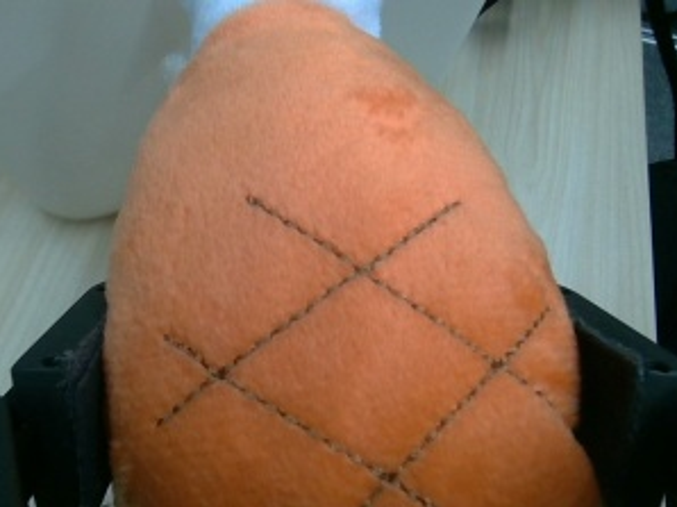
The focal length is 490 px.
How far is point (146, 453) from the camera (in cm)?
6.5
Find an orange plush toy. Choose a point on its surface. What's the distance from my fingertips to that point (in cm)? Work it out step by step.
Where the fingertips would meet: pixel (326, 301), depth ≈ 11.2 cm
Orange plush toy: pixel (344, 369), depth ≈ 6.1 cm
Forward = object depth - fingertip depth = 6.1 - 11.2 = -5.1 cm
Right of the fingertips ≈ -0.3 cm
Down from the fingertips ≈ 0.5 cm
Distance = √(forward² + right² + down²) = √((-5.1)² + (-0.3)² + 0.5²) = 5.1 cm
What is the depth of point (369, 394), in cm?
6.0
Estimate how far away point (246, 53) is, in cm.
7.9
